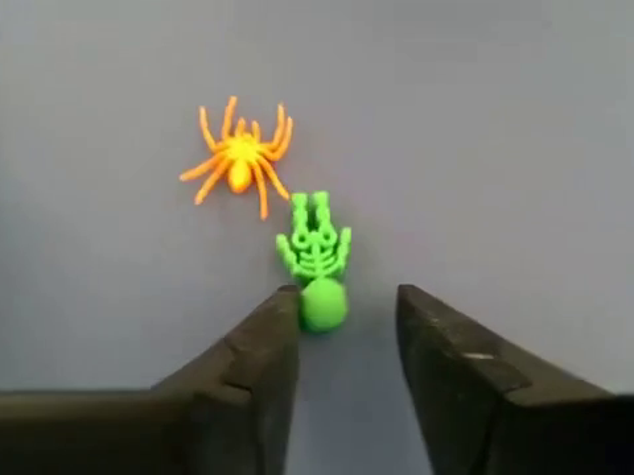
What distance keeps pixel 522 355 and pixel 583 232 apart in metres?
0.08

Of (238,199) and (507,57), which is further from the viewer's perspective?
(507,57)

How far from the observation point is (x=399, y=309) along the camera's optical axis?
10.7cm

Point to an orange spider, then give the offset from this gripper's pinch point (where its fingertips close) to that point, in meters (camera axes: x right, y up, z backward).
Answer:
(239, 156), offset (-0.030, 0.040, -0.009)

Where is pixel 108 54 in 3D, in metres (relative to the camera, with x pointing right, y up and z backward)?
(-0.064, 0.057, -0.130)

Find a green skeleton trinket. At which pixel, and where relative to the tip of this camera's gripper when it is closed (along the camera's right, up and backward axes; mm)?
(316, 257), offset (-8, 13, 2)

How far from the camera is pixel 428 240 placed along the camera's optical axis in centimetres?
12.3

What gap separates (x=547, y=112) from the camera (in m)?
0.14

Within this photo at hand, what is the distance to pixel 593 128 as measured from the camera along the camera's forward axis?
13.8 centimetres

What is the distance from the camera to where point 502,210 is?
0.419 ft

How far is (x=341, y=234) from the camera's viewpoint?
0.397 feet

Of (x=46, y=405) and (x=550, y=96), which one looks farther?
(x=550, y=96)

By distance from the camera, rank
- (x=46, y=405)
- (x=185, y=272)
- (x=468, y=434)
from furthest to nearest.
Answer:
(x=185, y=272) > (x=468, y=434) > (x=46, y=405)

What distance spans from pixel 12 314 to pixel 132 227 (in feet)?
0.12

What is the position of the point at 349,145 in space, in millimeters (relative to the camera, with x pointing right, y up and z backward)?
(10, 28, -129)

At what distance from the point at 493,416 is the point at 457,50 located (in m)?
0.12

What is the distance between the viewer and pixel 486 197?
5.06 inches

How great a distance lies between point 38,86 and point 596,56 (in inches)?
7.06

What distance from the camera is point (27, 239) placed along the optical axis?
0.11 metres
